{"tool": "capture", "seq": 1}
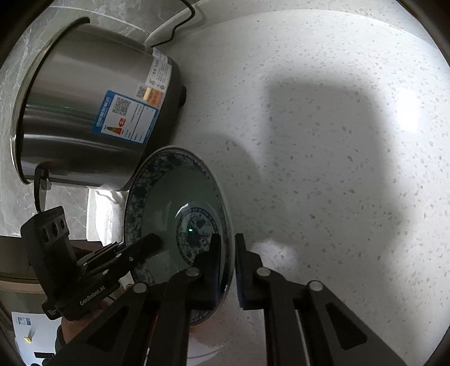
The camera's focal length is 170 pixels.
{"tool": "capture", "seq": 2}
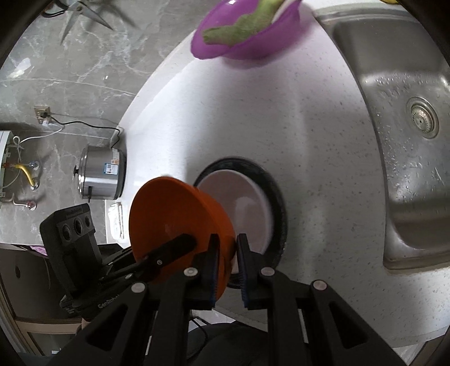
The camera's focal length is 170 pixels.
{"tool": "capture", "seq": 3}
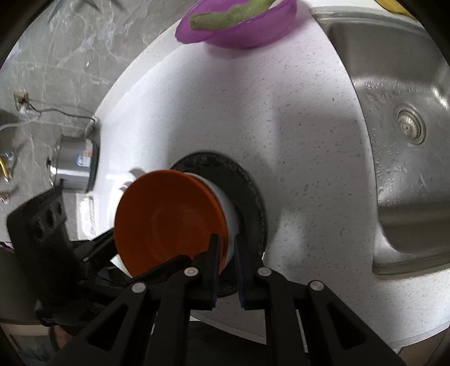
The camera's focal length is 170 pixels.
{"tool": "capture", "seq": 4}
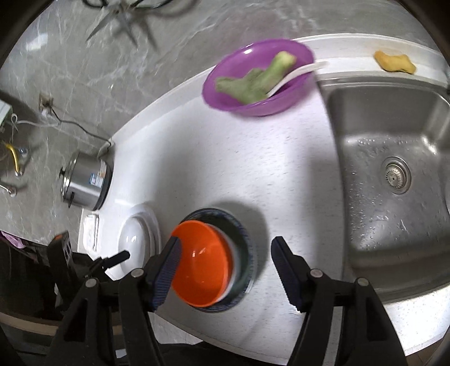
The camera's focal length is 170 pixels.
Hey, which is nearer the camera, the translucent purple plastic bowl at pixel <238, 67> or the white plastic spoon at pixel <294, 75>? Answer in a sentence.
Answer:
Between the white plastic spoon at pixel <294, 75> and the translucent purple plastic bowl at pixel <238, 67>, the nearer to the camera turns out to be the white plastic spoon.
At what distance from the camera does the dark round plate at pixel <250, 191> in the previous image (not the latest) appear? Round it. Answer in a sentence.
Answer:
The dark round plate at pixel <250, 191> in the previous image (not the latest) has a depth from the camera of 18 cm.
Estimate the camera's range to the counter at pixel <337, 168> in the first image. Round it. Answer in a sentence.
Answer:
From the lens, the counter at pixel <337, 168> in the first image is about 9 cm away.
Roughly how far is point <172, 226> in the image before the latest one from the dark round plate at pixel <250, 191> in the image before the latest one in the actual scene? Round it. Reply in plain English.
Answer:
Straight-line distance, point <172, 226> in the image before the latest one to the dark round plate at pixel <250, 191> in the image before the latest one: 9 cm.
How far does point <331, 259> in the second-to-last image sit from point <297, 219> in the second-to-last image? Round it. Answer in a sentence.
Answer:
Point <331, 259> in the second-to-last image lies at a distance from point <297, 219> in the second-to-last image of about 5 cm.
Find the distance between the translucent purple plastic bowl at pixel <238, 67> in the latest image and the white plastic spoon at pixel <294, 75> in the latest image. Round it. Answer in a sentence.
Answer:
The translucent purple plastic bowl at pixel <238, 67> in the latest image and the white plastic spoon at pixel <294, 75> in the latest image are 16 cm apart.
